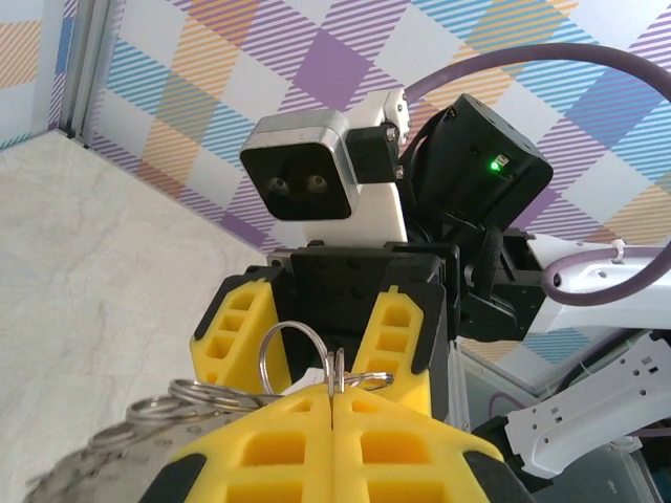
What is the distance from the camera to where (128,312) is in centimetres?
50.0

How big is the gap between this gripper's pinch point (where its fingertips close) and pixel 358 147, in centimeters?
10.4

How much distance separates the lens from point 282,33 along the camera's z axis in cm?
58.3

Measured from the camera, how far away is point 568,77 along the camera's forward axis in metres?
0.548

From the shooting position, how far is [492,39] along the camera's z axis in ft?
1.775

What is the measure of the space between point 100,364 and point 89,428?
0.069 meters

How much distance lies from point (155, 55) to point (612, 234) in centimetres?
77.4

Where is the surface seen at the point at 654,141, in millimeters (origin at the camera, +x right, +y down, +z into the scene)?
(456, -156, 571)

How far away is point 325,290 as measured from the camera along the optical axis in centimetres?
20.0

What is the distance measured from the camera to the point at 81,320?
1.516ft

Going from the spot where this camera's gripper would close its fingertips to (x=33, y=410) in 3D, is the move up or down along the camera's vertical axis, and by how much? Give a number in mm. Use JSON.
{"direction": "down", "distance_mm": 112}

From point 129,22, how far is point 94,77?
0.107 metres

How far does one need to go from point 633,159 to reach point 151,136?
76.1 centimetres

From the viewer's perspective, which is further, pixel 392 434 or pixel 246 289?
pixel 246 289

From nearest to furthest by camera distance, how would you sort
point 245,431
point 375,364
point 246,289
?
point 245,431 < point 375,364 < point 246,289

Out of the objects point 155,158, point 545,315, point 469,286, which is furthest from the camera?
point 155,158

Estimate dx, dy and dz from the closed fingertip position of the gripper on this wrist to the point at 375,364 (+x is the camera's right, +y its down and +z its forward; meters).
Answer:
(0.015, 0.002, 0.046)

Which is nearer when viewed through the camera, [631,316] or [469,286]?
[469,286]

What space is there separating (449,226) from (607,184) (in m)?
0.518

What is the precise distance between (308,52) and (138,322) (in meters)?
0.434

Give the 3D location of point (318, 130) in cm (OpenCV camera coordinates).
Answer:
(-0.4, -4.6, 15.5)

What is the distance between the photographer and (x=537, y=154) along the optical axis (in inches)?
8.84

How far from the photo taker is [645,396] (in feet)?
1.271

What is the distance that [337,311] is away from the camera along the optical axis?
203 millimetres

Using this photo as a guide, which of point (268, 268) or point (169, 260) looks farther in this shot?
point (169, 260)

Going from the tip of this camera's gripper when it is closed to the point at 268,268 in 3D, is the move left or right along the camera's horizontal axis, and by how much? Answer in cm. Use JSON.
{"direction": "left", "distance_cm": 3.0}

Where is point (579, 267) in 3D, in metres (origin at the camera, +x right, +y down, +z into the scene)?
(0.172, 0.010, 0.281)
